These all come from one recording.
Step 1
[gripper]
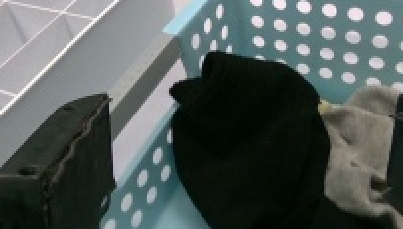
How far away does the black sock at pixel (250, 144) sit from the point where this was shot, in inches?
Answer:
Looks like 8.6 inches.
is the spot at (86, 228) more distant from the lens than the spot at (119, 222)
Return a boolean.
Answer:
false
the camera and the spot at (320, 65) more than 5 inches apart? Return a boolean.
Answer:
true
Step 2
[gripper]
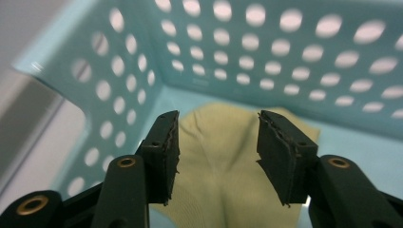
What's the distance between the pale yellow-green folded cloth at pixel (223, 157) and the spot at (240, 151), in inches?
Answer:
Just about 0.4 inches.
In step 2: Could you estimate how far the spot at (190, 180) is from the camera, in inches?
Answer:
Somewhere near 4.6 inches.
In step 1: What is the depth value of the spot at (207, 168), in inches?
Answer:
About 8.7 inches from the camera.
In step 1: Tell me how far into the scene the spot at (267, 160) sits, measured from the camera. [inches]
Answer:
Roughly 8.3 inches.
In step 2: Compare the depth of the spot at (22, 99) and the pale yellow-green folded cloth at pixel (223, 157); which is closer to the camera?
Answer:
Closer: the spot at (22, 99)
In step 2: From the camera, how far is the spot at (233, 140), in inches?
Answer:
4.6 inches or so.
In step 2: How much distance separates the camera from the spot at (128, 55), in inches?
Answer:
That's 4.4 inches.
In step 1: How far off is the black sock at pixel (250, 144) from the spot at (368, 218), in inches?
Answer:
I'd say 2.6 inches.
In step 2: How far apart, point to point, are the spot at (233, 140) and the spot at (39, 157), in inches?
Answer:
Approximately 5.3 inches.
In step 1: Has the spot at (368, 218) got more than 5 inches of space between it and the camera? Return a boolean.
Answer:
true
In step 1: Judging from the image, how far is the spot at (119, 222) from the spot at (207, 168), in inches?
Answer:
My estimate is 2.0 inches.
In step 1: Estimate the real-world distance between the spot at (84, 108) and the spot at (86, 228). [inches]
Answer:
Roughly 1.0 inches.
